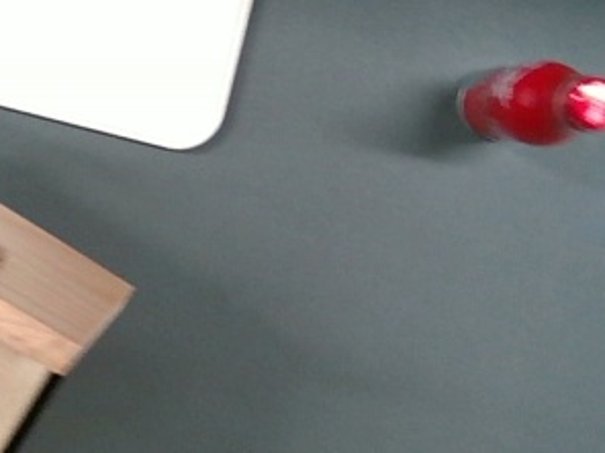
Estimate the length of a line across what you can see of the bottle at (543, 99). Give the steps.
Physical size: about 4.8 cm
Opposite edges: (543, 62), (543, 143)
Size in pixels = 143 - 62 = 81 px
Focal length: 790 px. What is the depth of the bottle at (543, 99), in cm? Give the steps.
Distance = focal length * physical size / size in pixels = 790 * 4.8 / 81 = 46.8 cm
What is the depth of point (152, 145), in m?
0.60
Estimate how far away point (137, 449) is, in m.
0.64
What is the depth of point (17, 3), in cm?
59.4
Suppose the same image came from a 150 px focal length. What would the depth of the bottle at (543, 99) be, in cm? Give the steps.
Distance = focal length * physical size / size in pixels = 150 * 4.8 / 81 = 8.9 cm
